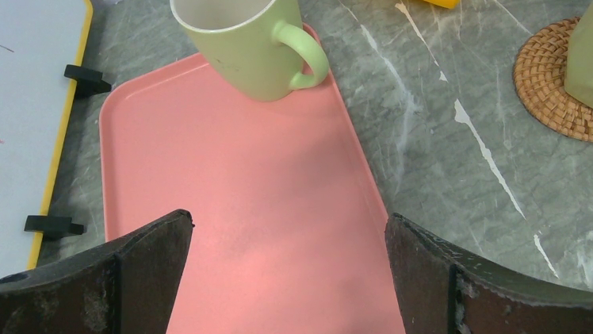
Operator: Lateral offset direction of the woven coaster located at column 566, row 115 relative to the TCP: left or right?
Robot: Right
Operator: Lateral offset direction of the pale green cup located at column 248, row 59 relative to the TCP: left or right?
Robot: Left
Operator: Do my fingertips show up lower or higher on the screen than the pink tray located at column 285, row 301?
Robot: Higher
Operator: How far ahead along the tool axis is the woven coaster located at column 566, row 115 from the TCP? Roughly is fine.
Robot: Roughly 11 cm
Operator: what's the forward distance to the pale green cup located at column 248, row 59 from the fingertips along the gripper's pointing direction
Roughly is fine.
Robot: Roughly 13 cm
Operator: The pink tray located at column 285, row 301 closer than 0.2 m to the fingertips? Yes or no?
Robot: Yes
